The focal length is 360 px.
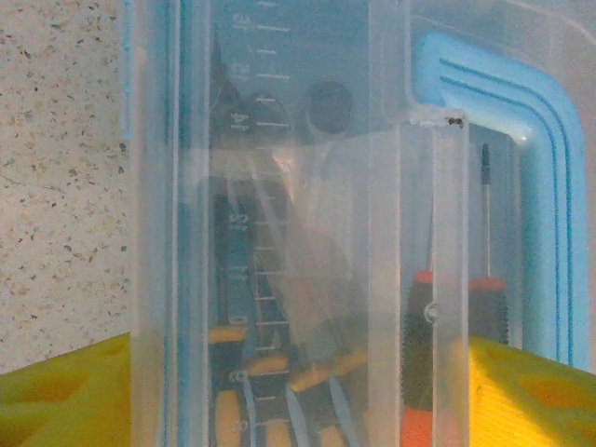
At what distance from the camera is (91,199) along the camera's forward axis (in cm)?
18.0

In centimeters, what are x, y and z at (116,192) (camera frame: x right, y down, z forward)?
(-9.2, -1.6, 18.2)

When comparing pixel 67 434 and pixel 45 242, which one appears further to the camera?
pixel 45 242

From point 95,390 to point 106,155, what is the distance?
0.482 feet

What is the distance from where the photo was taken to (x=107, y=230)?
181 millimetres

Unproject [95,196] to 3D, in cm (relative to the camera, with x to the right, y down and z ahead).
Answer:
(-10.1, -1.3, 18.0)

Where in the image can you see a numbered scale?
(251, 223)

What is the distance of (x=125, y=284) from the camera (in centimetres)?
18.3

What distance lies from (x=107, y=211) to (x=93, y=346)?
0.116 metres

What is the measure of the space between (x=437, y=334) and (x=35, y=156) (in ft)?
0.630

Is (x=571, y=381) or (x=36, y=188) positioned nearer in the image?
(x=571, y=381)

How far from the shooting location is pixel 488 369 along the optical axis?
0.070m

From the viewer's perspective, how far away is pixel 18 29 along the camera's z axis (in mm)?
172

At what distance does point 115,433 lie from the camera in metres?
0.063

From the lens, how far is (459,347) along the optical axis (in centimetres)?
8.0

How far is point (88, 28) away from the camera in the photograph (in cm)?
18.0

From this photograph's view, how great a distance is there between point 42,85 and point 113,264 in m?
0.094
